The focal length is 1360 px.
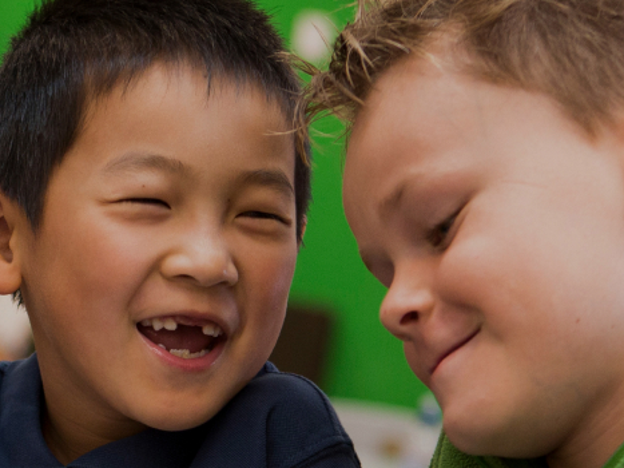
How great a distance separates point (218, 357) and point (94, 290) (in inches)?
2.9

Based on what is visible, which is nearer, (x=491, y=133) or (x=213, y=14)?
(x=491, y=133)

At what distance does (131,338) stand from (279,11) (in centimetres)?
32

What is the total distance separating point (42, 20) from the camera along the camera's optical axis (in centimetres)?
83

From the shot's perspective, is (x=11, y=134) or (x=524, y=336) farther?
(x=11, y=134)

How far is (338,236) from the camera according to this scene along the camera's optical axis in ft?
16.4

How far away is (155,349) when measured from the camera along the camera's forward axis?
70 cm

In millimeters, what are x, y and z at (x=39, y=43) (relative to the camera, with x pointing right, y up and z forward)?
(-166, 116, 815)

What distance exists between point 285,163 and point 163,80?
0.08m

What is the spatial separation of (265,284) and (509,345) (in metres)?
0.17

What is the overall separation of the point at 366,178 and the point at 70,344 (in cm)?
21

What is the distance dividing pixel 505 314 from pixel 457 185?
6cm

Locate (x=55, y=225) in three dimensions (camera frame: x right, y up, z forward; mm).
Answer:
(-141, 5, 736)

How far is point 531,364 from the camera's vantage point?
575 millimetres

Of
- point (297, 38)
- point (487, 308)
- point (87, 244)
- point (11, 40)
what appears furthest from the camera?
point (297, 38)

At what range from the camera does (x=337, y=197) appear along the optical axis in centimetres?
475

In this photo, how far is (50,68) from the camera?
0.79 m

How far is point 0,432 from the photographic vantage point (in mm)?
785

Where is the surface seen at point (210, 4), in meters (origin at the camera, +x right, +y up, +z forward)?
(-0.06, 0.13, 0.79)

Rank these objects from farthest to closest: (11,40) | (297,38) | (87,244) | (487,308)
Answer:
(297,38)
(11,40)
(87,244)
(487,308)

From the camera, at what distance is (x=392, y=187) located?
600 mm

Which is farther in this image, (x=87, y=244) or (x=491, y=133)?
(x=87, y=244)

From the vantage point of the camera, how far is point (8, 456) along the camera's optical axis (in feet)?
2.52
